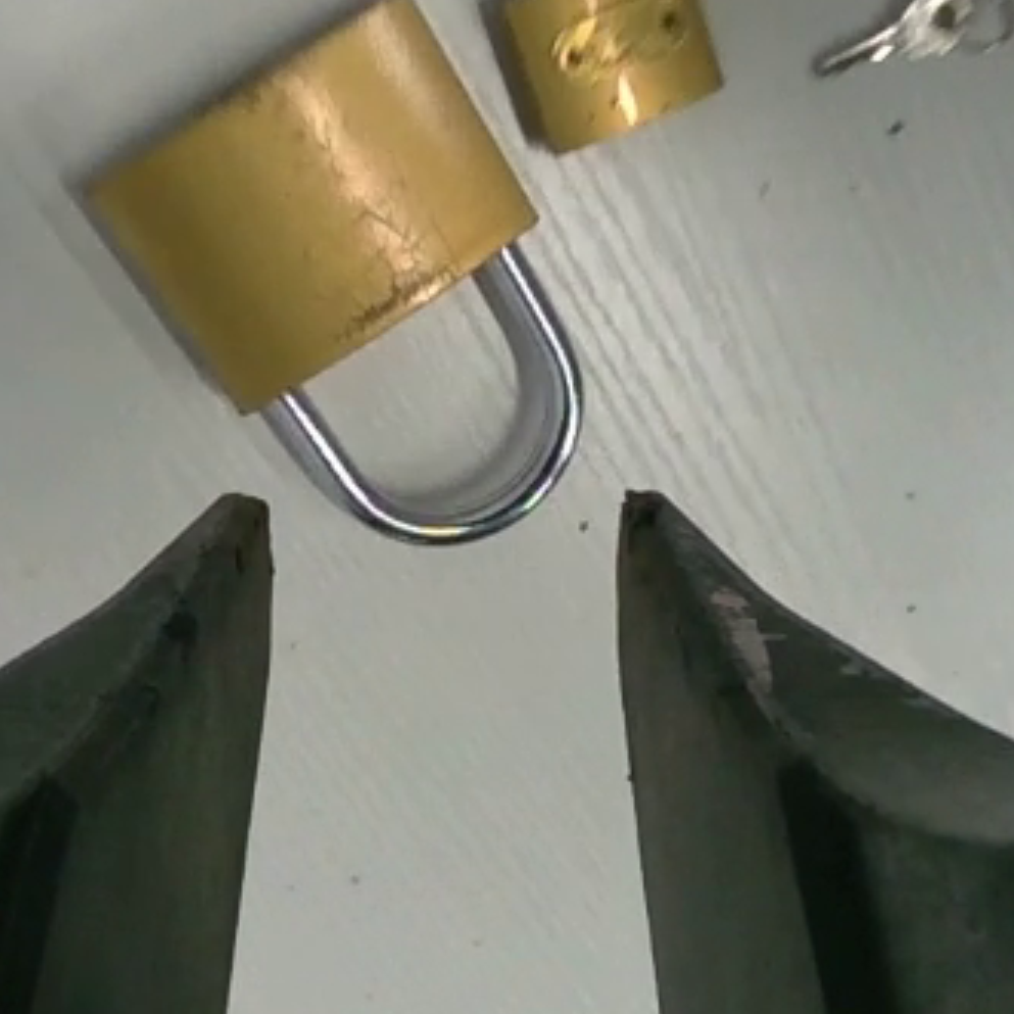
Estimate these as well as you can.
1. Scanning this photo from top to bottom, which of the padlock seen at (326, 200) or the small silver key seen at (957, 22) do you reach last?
The padlock.
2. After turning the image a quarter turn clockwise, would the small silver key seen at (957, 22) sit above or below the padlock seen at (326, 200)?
Below.
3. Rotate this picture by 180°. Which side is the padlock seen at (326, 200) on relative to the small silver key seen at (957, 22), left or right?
Right.
